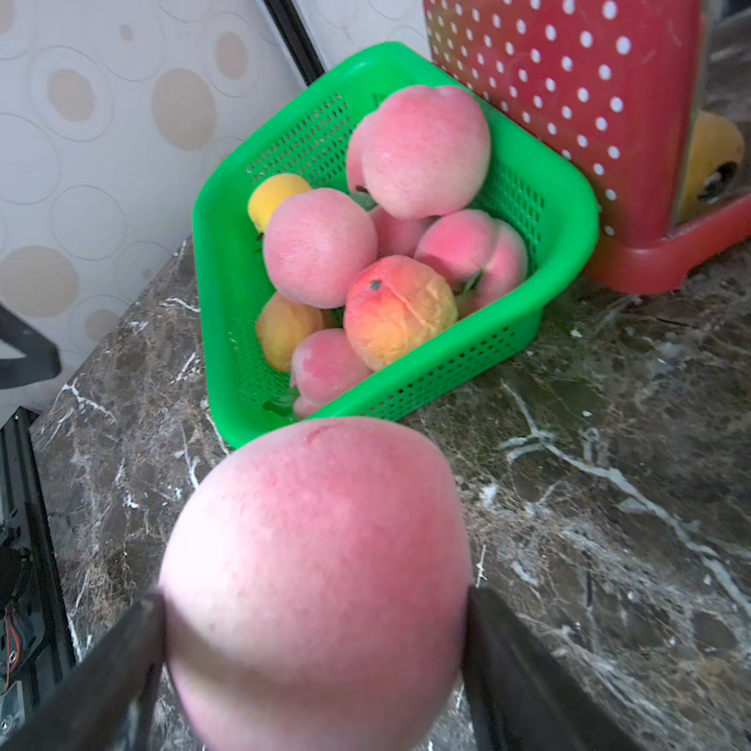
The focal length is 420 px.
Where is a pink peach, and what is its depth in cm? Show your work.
Pixel: (321, 241)
Edges: (272, 215), (356, 274)
Size in pixels = sqrt((356 - 272)^2 + (274 - 215)^2) = 103 px
True size: about 7.0 cm
Distance from the camera = focal length * true size / size in pixels = 420 * 7.0 / 103 = 28.5 cm
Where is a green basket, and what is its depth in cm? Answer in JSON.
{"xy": [538, 194], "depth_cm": 25.8}
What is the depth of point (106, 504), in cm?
46.8
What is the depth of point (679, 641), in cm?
20.2
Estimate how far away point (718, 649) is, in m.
0.195
